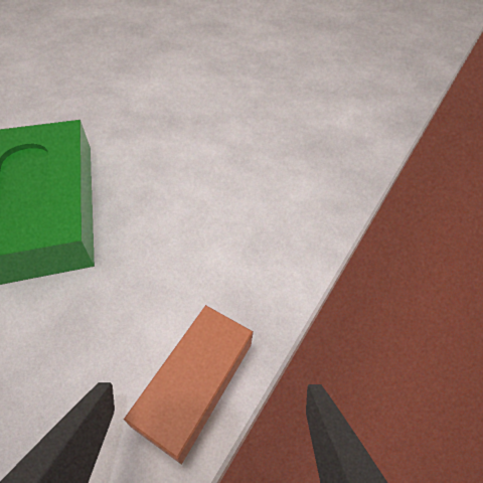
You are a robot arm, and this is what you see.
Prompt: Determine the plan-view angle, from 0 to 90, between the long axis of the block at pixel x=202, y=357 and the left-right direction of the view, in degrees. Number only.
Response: 60

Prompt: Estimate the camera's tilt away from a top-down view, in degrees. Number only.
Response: 38

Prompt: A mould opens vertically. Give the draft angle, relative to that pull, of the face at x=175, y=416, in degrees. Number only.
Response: 90

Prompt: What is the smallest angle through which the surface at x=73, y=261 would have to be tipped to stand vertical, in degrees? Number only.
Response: 0

